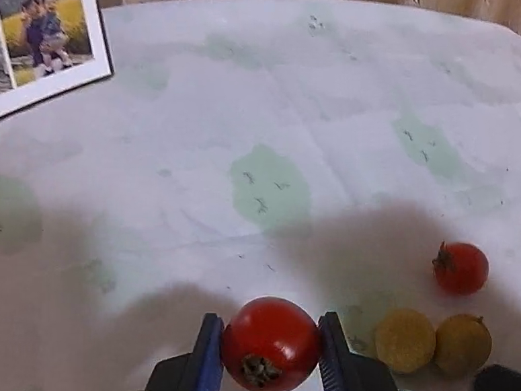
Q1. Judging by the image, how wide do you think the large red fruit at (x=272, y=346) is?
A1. Best guess: 2.9 centimetres.

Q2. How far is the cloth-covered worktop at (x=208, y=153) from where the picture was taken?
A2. It's 25.0 centimetres away.

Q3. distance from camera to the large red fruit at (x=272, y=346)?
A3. 10.8 centimetres.

